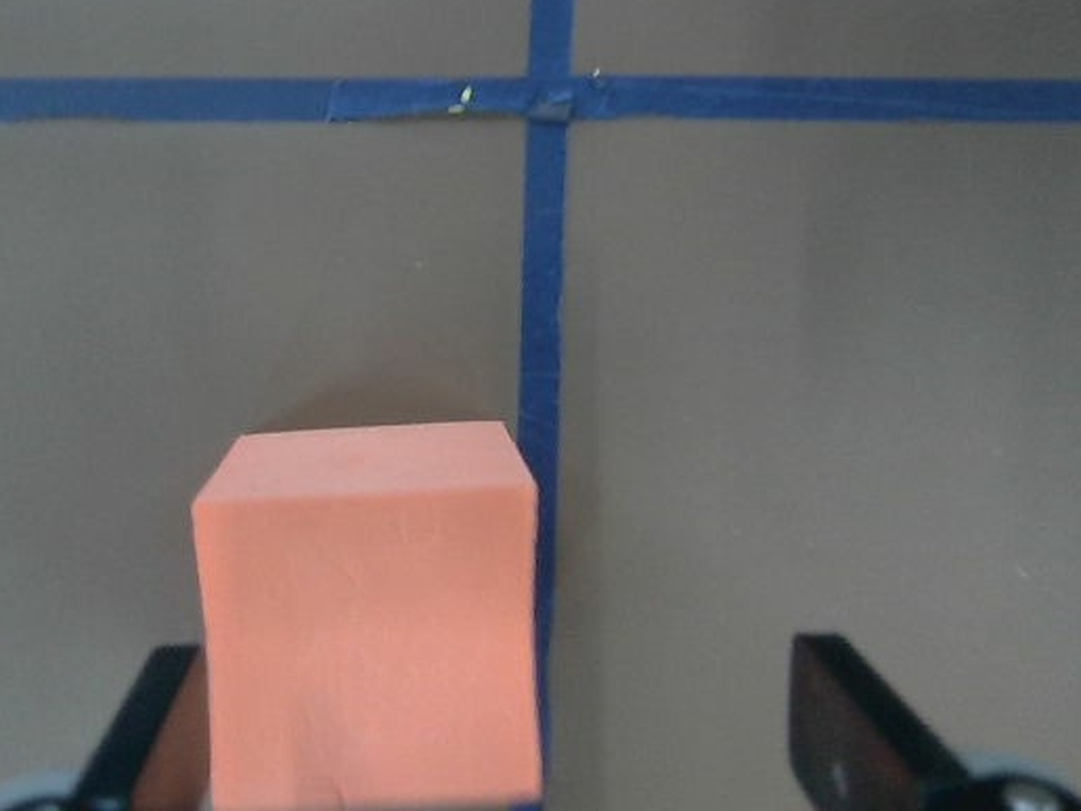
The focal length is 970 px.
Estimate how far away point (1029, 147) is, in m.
0.225
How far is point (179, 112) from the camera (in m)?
0.219
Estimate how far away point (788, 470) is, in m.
0.232
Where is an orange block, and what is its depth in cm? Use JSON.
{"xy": [365, 554], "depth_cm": 17.0}
